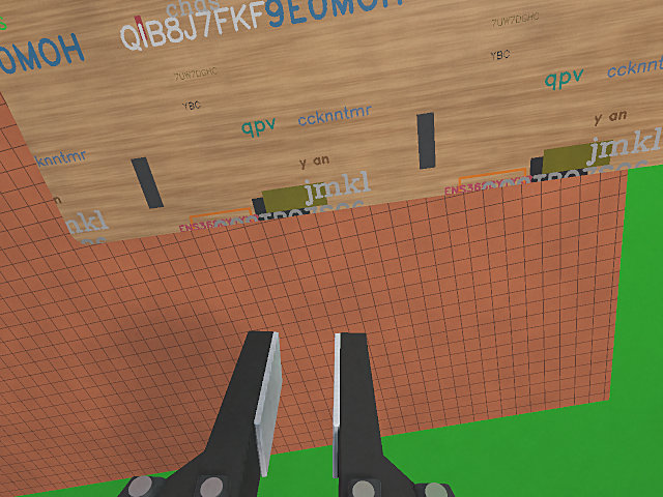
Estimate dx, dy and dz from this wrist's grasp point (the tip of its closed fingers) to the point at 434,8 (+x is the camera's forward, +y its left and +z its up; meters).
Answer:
(0.151, -0.081, 0.206)

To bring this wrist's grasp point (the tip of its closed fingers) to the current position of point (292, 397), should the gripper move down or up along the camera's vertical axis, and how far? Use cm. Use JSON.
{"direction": "down", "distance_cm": 13.1}

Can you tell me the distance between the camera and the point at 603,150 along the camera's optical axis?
336 mm

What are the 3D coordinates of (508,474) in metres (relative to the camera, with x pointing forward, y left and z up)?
(1.869, -0.800, -1.025)

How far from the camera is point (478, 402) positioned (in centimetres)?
47.0

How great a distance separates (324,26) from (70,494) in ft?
8.036

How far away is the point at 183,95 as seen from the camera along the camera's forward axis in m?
0.318

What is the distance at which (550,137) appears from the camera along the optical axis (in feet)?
1.087

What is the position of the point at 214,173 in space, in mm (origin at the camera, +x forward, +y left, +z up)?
(347, 98, 63)

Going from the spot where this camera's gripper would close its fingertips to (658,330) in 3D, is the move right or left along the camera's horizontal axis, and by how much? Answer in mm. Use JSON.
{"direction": "right", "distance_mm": 1187}

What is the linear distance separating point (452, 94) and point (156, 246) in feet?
0.938

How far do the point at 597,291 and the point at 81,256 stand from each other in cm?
49.2

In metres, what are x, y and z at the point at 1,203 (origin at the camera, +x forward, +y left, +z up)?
(0.361, 0.289, 0.039)

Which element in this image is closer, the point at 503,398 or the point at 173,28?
the point at 173,28

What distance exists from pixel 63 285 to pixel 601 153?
497mm

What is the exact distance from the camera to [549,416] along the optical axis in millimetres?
1695

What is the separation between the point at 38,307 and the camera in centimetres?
41.2

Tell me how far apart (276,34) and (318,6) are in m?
0.036

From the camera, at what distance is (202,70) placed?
0.310m

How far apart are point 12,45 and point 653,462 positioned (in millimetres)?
2500

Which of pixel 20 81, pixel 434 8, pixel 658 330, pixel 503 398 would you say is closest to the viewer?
pixel 434 8

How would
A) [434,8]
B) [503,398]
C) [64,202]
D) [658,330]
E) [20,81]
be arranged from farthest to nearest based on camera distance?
[658,330], [503,398], [64,202], [20,81], [434,8]

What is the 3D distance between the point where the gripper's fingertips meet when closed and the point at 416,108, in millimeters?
245

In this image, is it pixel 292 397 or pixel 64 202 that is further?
pixel 292 397

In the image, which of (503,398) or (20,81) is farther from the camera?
(503,398)

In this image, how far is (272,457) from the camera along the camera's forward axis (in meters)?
1.821

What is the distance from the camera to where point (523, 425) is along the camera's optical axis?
171.8 centimetres
